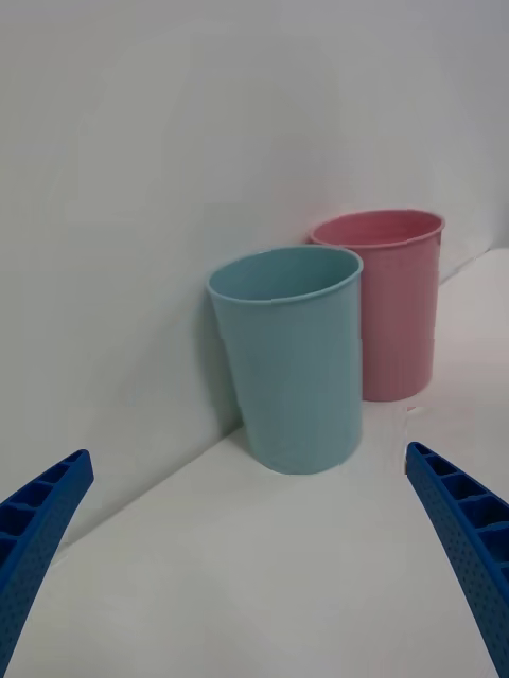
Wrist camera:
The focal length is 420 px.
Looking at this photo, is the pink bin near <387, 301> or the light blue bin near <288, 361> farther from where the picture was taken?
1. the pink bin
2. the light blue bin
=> 1. the pink bin
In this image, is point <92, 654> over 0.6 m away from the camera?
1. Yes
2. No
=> 2. No
